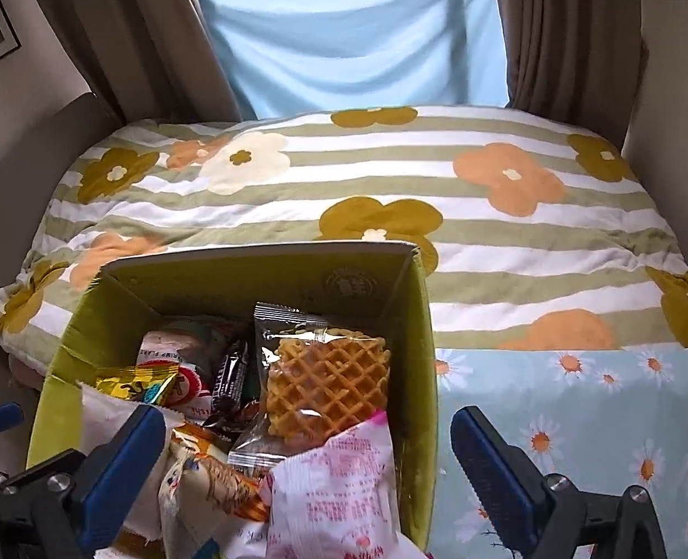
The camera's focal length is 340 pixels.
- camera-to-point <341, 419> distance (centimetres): 17.7
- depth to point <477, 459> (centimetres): 8.6
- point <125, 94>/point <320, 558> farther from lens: point <125, 94>
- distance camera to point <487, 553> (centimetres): 17.9
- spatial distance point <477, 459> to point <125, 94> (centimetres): 148.0
